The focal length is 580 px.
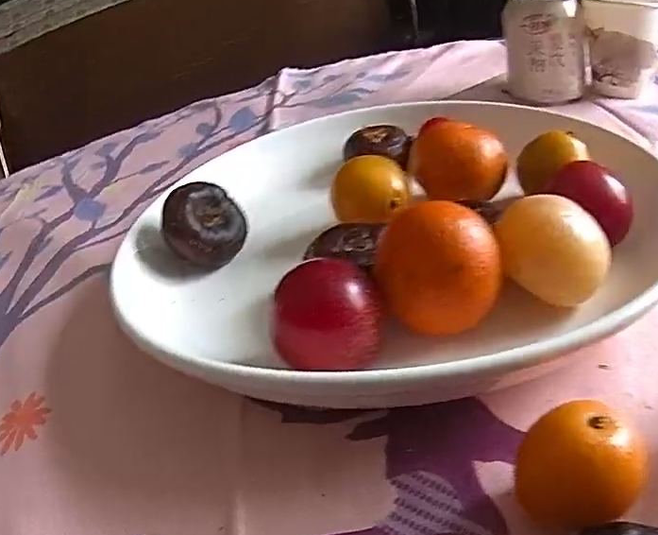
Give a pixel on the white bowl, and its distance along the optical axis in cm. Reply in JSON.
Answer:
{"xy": [192, 319], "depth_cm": 24.2}

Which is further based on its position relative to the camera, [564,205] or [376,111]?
[376,111]

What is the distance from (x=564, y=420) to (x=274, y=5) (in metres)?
1.129

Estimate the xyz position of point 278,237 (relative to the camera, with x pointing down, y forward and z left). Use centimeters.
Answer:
(-1.5, 29.4, 2.6)

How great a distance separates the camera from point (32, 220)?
1.417 ft

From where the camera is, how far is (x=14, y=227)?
0.436m

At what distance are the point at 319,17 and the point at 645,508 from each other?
114.1cm

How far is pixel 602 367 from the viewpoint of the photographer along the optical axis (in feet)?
0.611

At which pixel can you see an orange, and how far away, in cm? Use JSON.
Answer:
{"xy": [580, 463], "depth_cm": 12.1}

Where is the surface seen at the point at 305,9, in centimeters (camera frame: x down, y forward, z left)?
(-52.5, 110.2, 6.1)

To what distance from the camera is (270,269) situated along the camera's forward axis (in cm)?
26.9

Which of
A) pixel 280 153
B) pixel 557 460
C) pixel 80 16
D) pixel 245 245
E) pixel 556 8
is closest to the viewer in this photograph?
pixel 557 460

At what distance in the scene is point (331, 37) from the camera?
1133mm

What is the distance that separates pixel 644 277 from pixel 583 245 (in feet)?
0.112

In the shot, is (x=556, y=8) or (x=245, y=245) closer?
(x=245, y=245)

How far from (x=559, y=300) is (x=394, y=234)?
61 mm

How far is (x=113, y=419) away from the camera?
0.215 metres

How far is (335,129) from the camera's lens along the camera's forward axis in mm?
360

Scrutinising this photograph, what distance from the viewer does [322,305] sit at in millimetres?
180
